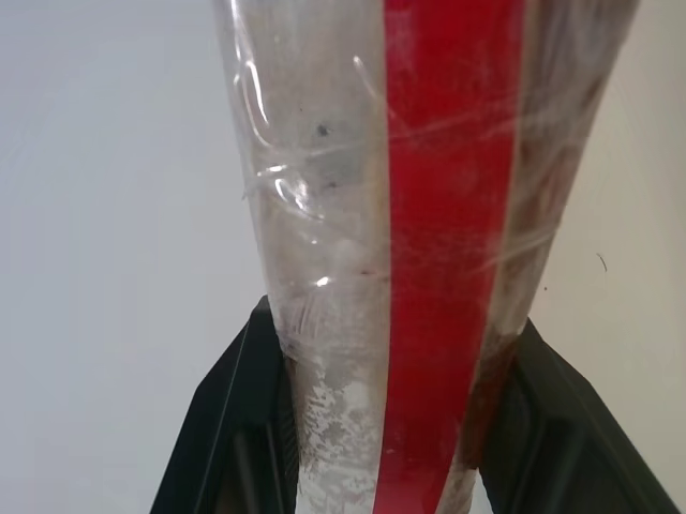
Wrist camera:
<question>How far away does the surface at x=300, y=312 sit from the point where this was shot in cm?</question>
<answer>Roughly 6.8 centimeters.</answer>
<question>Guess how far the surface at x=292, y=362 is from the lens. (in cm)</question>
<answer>Approximately 7.1 centimeters.</answer>
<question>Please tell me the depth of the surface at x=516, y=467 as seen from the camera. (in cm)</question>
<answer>Depth: 6.6 centimeters.</answer>
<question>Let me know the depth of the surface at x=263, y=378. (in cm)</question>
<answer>Around 6.5 centimeters.</answer>
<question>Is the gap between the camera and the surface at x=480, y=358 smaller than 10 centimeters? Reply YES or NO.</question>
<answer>YES</answer>
